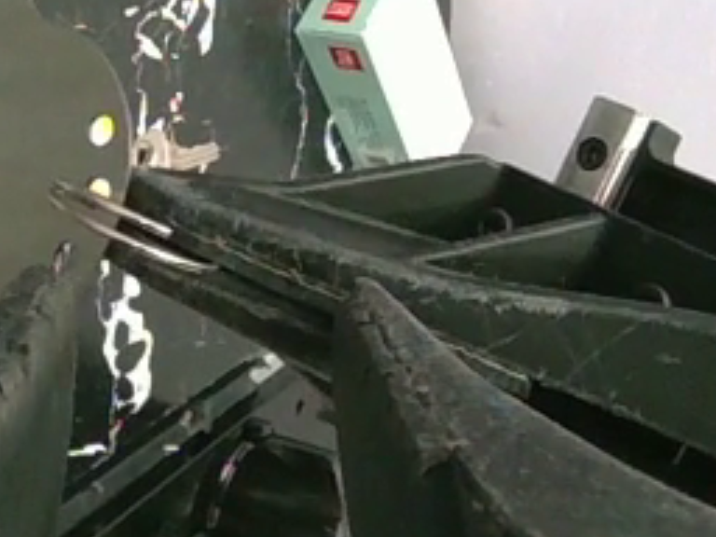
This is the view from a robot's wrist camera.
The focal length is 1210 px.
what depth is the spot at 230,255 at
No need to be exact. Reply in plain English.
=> The z-distance from the camera to the spot at 230,255 is 0.15 m.
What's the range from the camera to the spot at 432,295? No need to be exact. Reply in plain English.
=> Measured from the camera, the spot at 432,295 is 0.16 m away.
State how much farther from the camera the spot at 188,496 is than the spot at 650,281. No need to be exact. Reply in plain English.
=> Measured from the camera, the spot at 188,496 sits behind the spot at 650,281 by 0.26 m.
